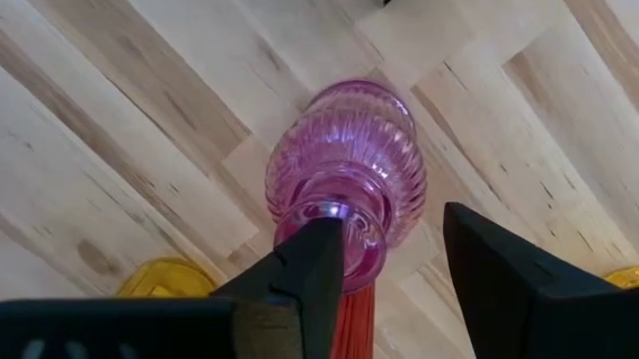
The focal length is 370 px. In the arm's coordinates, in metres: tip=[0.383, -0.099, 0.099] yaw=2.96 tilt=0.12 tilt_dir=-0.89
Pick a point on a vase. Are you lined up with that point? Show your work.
Vase: at (344, 184)
Where the gripper would land: (396, 204)
Offset right in the picture: about -0.017 m
Offset up in the picture: about 0.008 m
Picture right, in the arm's axes = (cos(yaw), sin(yaw)) = (cos(2.96), sin(2.96)) = (-0.984, 0.181)
Picture up, in the arm's axes = (-sin(yaw), cos(yaw)) = (-0.181, -0.984)
Move = offset right * picture right + offset up * picture up = -0.017 * (-0.984, 0.181) + 0.008 * (-0.181, -0.984) = (0.015, -0.011) m
Goal = tip + move = (0.383, -0.099) + (0.015, -0.011) = (0.398, -0.110) m
Length of the move = sqrt(0.015^2 + (-0.011)^2) = 0.019 m
Lined up (within 0.02 m)? 0.019 < 0.02, so yes
